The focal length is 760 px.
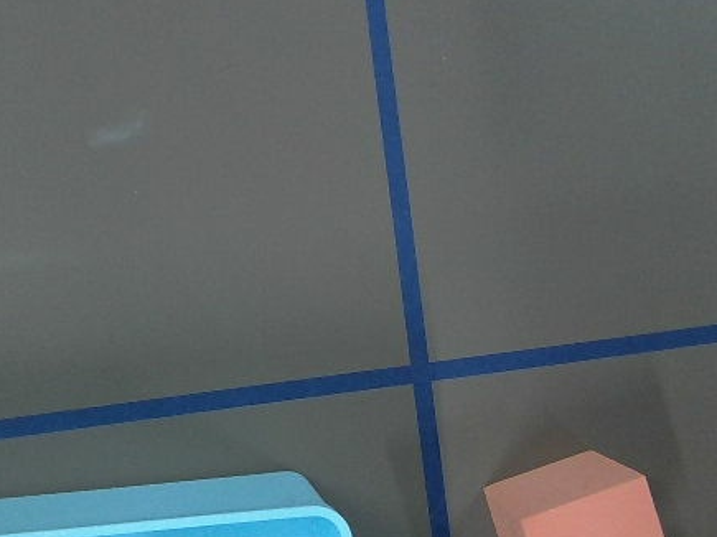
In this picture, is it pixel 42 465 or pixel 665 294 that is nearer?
pixel 42 465

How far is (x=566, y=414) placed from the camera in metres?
0.42

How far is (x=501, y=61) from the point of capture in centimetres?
42.2

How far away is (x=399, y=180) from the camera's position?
413 mm

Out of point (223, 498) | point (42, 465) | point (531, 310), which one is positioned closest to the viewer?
point (223, 498)

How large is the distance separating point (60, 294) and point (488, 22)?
27.0 cm

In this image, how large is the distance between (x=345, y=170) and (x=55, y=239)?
0.511ft

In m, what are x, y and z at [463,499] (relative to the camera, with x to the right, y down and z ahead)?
(0.056, 0.124, 0.412)

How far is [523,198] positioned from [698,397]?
14.6 cm

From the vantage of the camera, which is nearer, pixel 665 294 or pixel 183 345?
pixel 183 345

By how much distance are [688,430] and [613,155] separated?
0.16 metres

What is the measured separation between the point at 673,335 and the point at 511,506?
0.14m

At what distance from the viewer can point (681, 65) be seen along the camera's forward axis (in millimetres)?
435

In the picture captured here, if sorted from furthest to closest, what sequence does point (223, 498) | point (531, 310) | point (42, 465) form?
point (531, 310) > point (42, 465) > point (223, 498)

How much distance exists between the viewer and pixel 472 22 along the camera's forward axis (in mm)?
420

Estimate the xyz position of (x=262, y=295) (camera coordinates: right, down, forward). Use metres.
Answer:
(-0.050, 0.014, 0.401)

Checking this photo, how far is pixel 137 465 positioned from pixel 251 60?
0.22 meters

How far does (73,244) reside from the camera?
1.274ft

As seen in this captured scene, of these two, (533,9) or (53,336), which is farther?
(533,9)

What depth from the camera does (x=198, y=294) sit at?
396mm

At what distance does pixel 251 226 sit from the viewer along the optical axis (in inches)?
15.79

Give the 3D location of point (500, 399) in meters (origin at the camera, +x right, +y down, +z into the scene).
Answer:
(0.076, 0.071, 0.416)

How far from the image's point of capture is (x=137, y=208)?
39.3 centimetres
